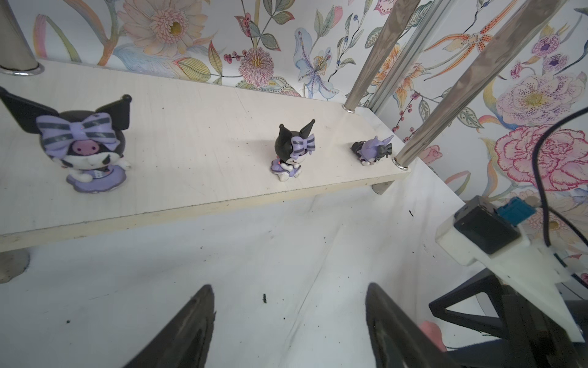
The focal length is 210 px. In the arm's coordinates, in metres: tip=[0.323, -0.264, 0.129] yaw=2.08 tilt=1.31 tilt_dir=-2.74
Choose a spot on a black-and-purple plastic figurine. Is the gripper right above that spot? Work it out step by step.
Black-and-purple plastic figurine: pixel (82, 138)
Where the gripper would land: (236, 352)
Offset right in the picture ≈ -0.122 m
Offset up in the picture ≈ 0.066 m
Picture right, in the arm's axes = (cos(yaw), sin(yaw)) = (cos(2.08), sin(2.08)) = (-0.487, 0.873)
Picture up, in the arm's axes = (-sin(yaw), cos(yaw)) = (-0.873, -0.487)
Move = offset right · picture right + offset up · picture up = -0.122 · (-0.487, 0.873) + 0.066 · (-0.873, -0.487) = (0.002, -0.139) m
Goal = tip + move = (0.323, -0.264) + (0.002, -0.139) = (0.325, -0.403) m
Distance to move = √(0.002² + (-0.139)²) = 0.139 m
Lined up (within 0.02 m)? 0.139 ≥ 0.02, so no
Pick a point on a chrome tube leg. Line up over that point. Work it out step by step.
Chrome tube leg: pixel (395, 28)
Where the gripper would land: (236, 352)
Offset right in the picture ≈ 0.153 m
Offset up in the picture ≈ 0.376 m
Picture right, in the arm's axes = (cos(yaw), sin(yaw)) = (cos(2.08), sin(2.08)) = (-0.487, 0.873)
Picture up, in the arm's axes = (-sin(yaw), cos(yaw)) = (-0.873, -0.487)
Move = offset right · picture right + offset up · picture up = 0.153 · (-0.487, 0.873) + 0.376 · (-0.873, -0.487) = (-0.403, -0.050) m
Goal = tip + move = (0.323, -0.264) + (-0.403, -0.050) = (-0.080, -0.314) m
Distance to move = √((-0.403)² + (-0.050)²) = 0.406 m
Lined up already (within 0.02 m)? 0.406 ≥ 0.02, so no
